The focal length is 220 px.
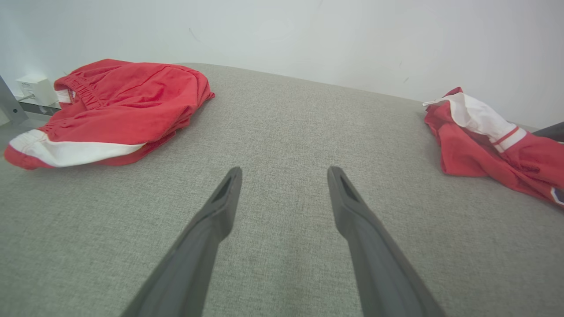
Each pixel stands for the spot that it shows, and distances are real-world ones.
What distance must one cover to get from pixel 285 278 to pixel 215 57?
0.603m

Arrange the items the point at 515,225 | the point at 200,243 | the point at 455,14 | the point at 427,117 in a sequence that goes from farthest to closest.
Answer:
the point at 455,14 → the point at 427,117 → the point at 515,225 → the point at 200,243

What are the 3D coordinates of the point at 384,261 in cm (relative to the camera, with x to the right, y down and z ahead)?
(3.0, 2.7, 6.2)

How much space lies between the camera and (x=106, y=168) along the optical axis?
0.634 feet

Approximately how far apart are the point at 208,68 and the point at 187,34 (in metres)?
0.222

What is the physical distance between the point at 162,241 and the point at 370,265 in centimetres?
15.2

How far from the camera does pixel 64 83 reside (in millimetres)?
259

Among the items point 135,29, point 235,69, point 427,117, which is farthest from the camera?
point 135,29

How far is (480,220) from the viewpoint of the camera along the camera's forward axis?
0.195m

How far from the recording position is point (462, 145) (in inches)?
8.78

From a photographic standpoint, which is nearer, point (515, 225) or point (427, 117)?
point (515, 225)

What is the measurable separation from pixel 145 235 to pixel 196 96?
15.7cm

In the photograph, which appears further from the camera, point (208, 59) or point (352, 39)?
point (208, 59)

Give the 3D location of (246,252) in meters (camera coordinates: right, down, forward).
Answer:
(-0.027, 0.062, 0.158)

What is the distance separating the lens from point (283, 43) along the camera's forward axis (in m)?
0.537

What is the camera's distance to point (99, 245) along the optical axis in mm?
150

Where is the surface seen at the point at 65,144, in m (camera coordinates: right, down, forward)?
(-0.185, -0.021, 0.174)

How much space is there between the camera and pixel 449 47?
49.7 cm

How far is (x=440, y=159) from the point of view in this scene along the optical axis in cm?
24.9

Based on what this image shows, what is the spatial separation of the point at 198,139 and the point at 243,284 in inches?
6.05

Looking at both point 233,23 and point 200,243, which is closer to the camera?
point 200,243

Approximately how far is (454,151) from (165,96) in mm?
339

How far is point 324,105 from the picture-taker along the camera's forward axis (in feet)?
1.038
